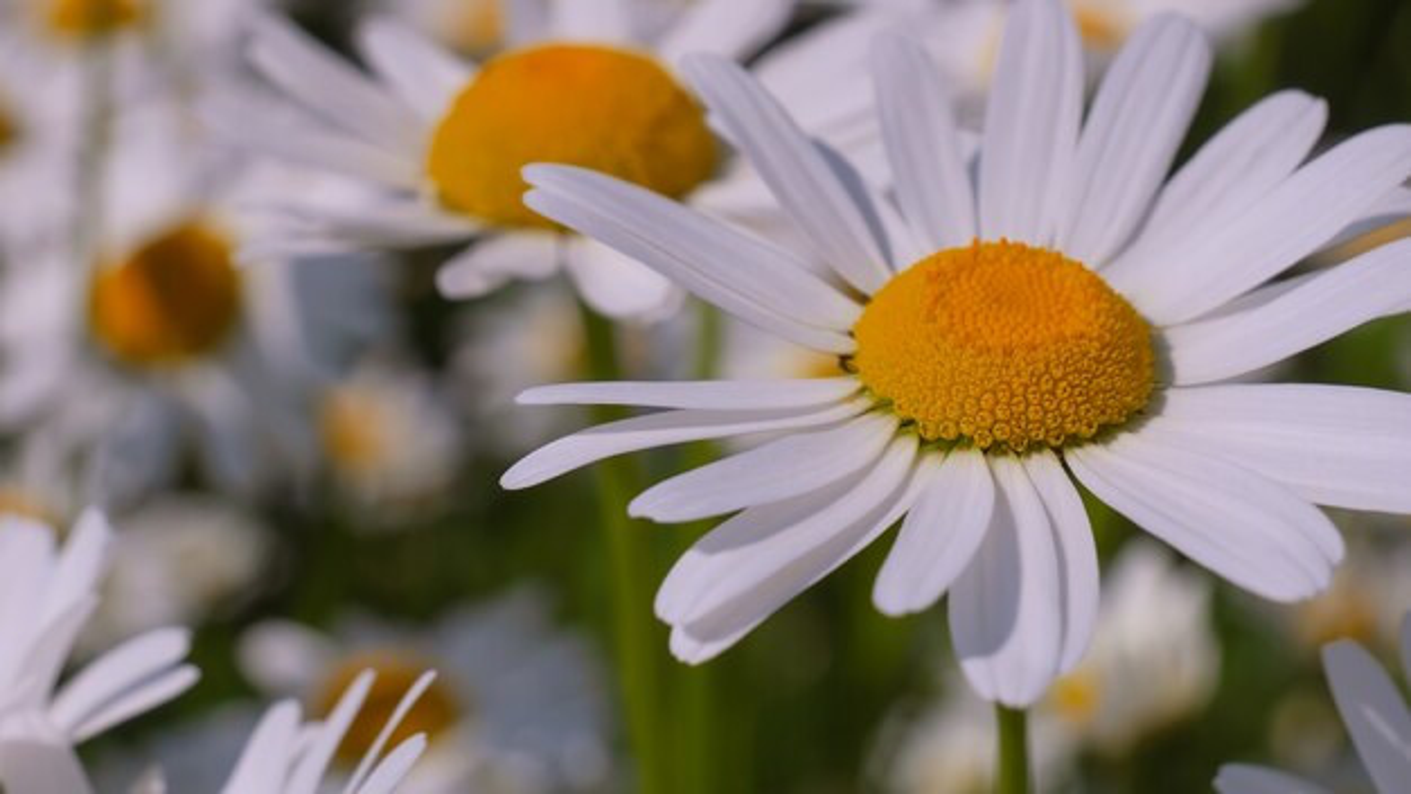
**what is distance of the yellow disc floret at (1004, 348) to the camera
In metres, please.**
I'd say 0.164 meters.

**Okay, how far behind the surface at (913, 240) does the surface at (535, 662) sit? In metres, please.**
It's 0.067 meters deeper.

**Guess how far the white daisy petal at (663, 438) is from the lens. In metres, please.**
It's about 0.156 meters away.

